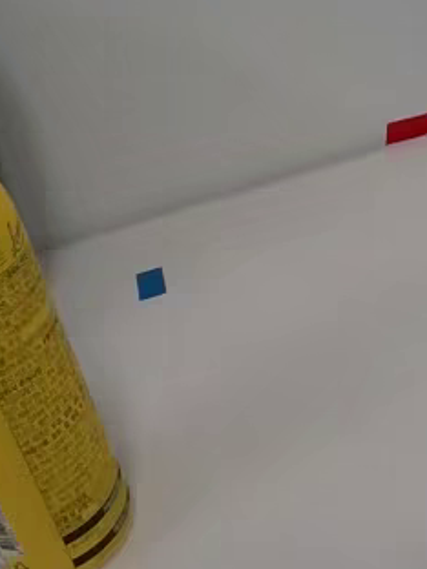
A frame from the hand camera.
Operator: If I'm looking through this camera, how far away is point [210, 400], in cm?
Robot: 36.9 centimetres
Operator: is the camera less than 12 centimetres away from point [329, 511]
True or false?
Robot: false
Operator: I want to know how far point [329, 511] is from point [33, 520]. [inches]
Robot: 4.6 inches
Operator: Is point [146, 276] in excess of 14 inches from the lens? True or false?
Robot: true
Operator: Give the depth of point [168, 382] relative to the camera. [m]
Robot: 0.390 metres
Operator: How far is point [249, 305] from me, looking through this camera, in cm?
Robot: 43.6 centimetres
